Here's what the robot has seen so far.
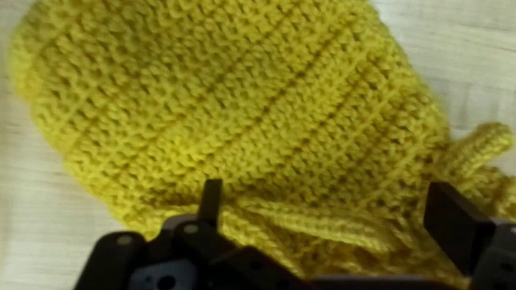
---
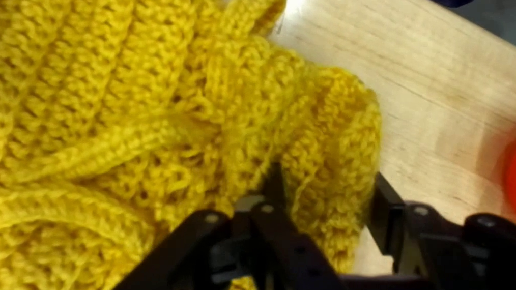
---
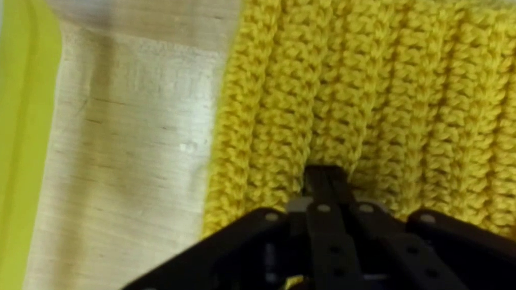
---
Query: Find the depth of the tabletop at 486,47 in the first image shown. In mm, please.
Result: 197
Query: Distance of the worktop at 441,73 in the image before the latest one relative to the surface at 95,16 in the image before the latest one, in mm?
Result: 168
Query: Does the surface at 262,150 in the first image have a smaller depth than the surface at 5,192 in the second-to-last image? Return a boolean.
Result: false
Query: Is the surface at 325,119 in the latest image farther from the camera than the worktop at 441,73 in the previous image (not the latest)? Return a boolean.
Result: false
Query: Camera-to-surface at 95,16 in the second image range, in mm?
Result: 159
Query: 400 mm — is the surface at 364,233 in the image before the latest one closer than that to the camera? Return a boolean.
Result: true
